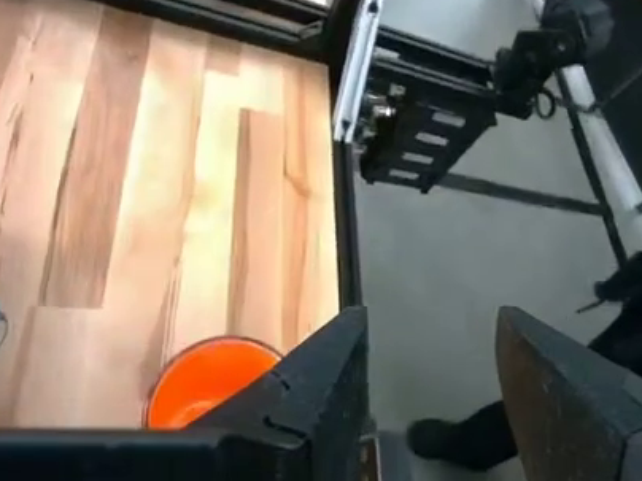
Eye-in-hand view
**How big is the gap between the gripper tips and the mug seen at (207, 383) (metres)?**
0.225 metres

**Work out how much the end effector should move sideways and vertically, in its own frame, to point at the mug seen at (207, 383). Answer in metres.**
0.116 metres left, then 0.120 metres down

